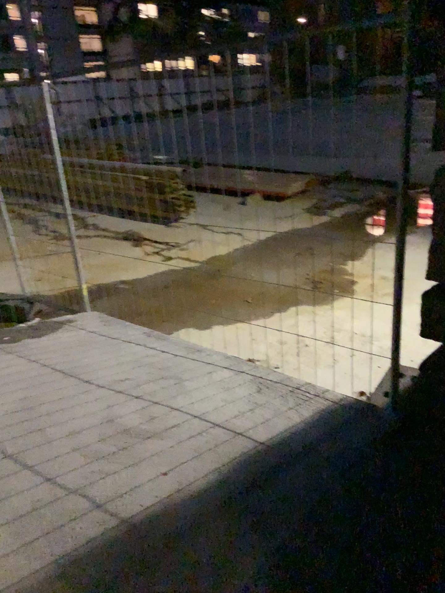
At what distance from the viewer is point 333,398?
244cm

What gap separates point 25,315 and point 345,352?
102 inches

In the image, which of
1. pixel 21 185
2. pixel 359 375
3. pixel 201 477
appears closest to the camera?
pixel 201 477

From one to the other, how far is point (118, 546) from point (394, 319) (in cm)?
162

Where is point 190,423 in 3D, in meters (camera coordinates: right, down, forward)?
(-0.15, 0.65, 2.38)

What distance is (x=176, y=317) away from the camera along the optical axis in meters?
4.17

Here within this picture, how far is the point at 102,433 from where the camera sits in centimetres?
239

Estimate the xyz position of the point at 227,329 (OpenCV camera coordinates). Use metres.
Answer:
(0.04, 0.30, 3.80)

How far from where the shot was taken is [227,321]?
3910 millimetres

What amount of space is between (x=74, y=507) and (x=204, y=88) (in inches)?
80.1

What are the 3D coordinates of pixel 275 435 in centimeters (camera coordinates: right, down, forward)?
(25, 66, 222)

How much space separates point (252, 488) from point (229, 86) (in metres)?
1.85

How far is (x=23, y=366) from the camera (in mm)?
3158

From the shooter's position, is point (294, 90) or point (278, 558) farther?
point (294, 90)

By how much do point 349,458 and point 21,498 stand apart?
1374mm

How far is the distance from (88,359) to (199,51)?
192cm

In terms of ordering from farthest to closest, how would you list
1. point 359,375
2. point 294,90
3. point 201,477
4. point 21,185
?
point 21,185, point 359,375, point 294,90, point 201,477

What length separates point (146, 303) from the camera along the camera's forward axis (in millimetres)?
4465

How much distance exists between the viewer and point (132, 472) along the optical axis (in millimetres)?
2102

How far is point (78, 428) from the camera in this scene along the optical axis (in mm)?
2449

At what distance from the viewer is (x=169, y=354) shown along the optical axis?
10.0ft

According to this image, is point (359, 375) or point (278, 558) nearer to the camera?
point (278, 558)

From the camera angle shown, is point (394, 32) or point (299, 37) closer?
point (394, 32)
